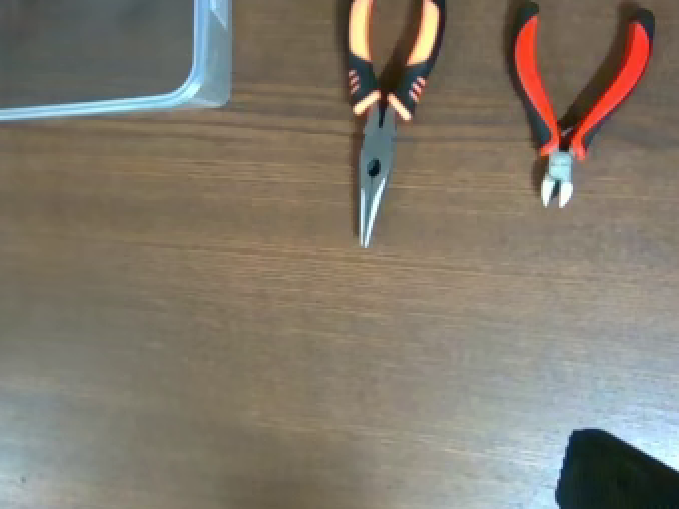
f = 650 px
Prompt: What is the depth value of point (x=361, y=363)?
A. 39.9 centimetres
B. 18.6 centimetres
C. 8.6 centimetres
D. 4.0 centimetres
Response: A

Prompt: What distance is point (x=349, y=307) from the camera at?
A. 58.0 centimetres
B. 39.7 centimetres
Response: B

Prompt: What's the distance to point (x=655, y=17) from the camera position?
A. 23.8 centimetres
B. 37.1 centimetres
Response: B

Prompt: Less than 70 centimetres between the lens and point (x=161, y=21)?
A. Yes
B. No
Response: A

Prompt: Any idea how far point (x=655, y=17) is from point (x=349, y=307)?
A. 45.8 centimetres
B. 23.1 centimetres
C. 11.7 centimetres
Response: B

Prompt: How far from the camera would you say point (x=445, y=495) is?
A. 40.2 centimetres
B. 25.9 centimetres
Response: A

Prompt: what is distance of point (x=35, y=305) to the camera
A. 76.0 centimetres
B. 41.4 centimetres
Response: B

